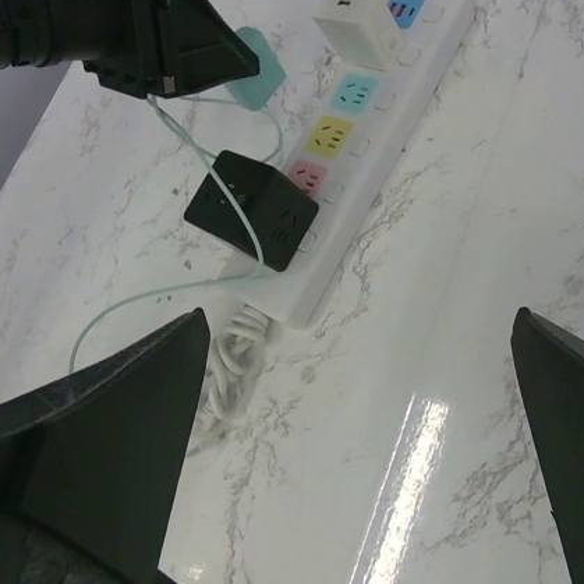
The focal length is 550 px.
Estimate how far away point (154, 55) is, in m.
0.300
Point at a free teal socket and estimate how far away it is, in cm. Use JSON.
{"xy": [251, 92], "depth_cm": 40.1}
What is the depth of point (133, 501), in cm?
10.4
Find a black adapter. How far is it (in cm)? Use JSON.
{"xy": [279, 211], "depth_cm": 37.6}
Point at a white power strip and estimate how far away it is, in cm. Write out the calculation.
Location: (342, 162)
Endpoints: (312, 123), (392, 167)
Apparent span = √((392 - 312)² + (167 - 123)²) = 91 px
Actual span ≈ 7.6 cm
Depth = focal length × actual span / apparent span = 550 × 7.6 / 91 = 45.9 cm
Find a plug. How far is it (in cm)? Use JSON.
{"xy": [357, 22], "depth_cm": 38.7}
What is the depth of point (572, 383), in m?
0.107
